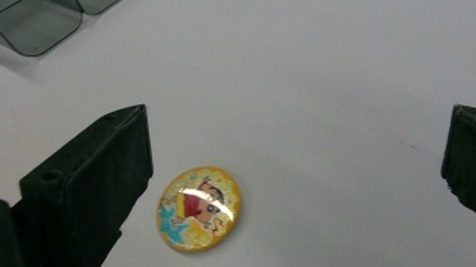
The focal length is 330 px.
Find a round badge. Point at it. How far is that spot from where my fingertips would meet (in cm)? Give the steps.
Where the fingertips would meet: at (292, 114), depth ~ 11.2 cm
Round badge: at (200, 202), depth ~ 16.8 cm
Ahead = object depth - fingertip depth = 16.8 - 11.2 = 5.6 cm
Right of the fingertips ~ -4.3 cm
Down from the fingertips ~ 4.9 cm
Straight-line distance = sqrt(ahead**2 + right**2 + down**2) = sqrt(5.6**2 + (-4.3)**2 + 4.9**2) = 8.6 cm
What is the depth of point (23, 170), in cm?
19.2
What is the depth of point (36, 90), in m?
0.236
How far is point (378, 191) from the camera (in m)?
0.170
